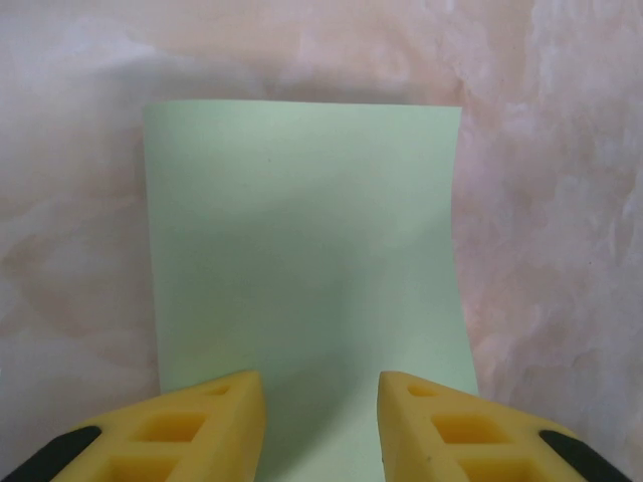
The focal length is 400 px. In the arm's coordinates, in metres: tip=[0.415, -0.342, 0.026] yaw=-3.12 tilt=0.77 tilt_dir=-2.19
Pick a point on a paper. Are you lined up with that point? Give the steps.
Paper: at (299, 216)
Where the gripper would land if lowered vertically: (301, 381)
Offset right in the image: about -0.001 m
Offset up in the image: about 0.043 m
Image right, in the arm's axes = (cos(yaw), sin(yaw)) = (cos(-3.12), sin(-3.12)) = (-1.000, -0.022)
Image up, in the arm's axes = (-sin(yaw), cos(yaw)) = (0.022, -1.000)
Move = offset right * image right + offset up * image up = -0.001 * (-1.000, -0.022) + 0.043 * (0.022, -1.000) = (0.002, -0.043) m
Goal = tip + move = (0.415, -0.342) + (0.002, -0.043) = (0.417, -0.385) m
Length of the move = sqrt(0.002^2 + (-0.043)^2) = 0.043 m
Lined up (within 0.02 m)? 0.043 >= 0.02, so no
